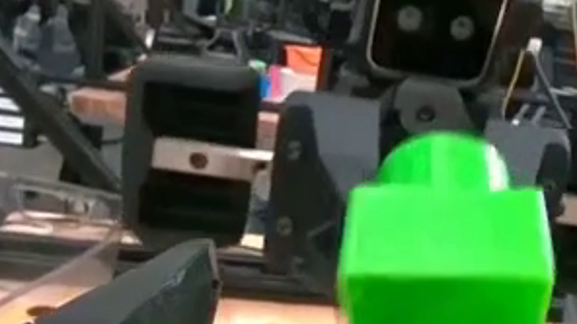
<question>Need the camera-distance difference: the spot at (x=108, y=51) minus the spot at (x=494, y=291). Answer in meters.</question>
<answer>Around 1.920 m deeper.</answer>
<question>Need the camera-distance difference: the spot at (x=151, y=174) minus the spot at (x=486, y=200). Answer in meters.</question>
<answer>Around 0.117 m deeper.</answer>
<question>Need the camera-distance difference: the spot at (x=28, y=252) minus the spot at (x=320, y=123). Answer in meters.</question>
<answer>Around 0.457 m deeper.</answer>
